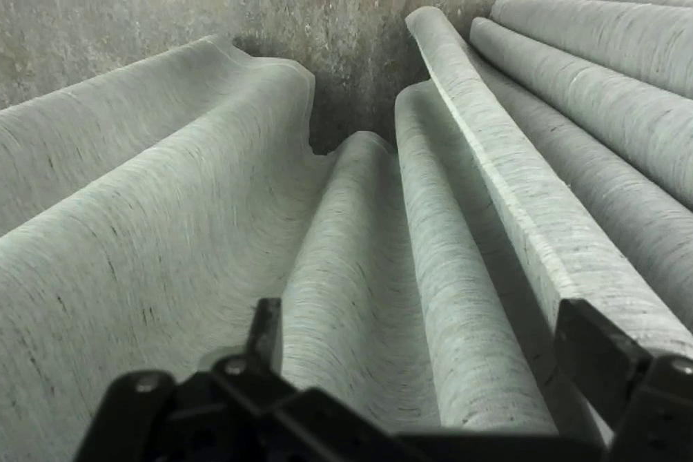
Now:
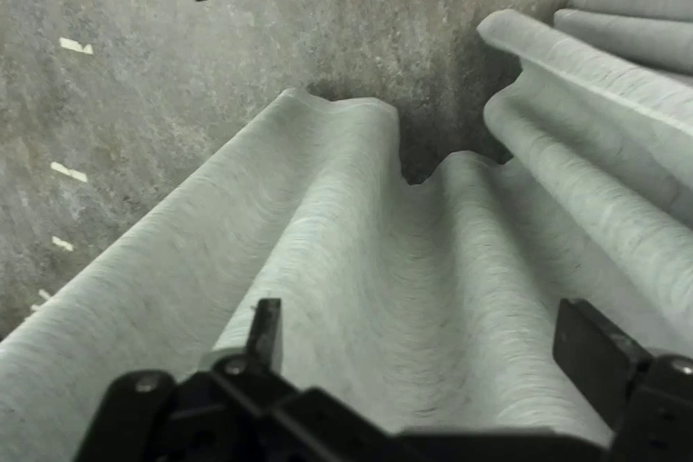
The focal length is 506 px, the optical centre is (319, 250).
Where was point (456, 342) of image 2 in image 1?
[282, 294]
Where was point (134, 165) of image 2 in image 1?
[40, 81]
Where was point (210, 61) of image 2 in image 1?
out of view
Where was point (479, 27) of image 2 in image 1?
[406, 19]
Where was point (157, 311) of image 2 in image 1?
out of view
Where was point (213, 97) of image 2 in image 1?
[135, 27]
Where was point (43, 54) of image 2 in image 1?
out of view
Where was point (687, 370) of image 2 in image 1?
on the gripper
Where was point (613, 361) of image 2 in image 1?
on the gripper
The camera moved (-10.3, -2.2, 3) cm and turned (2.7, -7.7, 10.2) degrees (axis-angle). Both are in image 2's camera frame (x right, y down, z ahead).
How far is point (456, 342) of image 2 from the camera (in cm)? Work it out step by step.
Same point in image 1: (282, 294)
Lens distortion: small
Corrected for the turn = (282, 294) rotated by (-2.7, 7.7, -10.2) degrees = (360, 318)
Shift in x = 360 - 456 = -96 px
Pixels from centre = 360 - 319 = 41 px
Depth = (focal length * move right - pixels from centre * move ahead) / shift = (506 * (-10.3) - 41 * 3) / (-96) = (-5211.8 - 123) / (-96) = -5334.8 / (-96) = 55.6 cm
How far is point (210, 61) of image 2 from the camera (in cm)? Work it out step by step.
Same point in image 1: out of view, so can't triangulate
Depth by eye ~ 141.0 cm
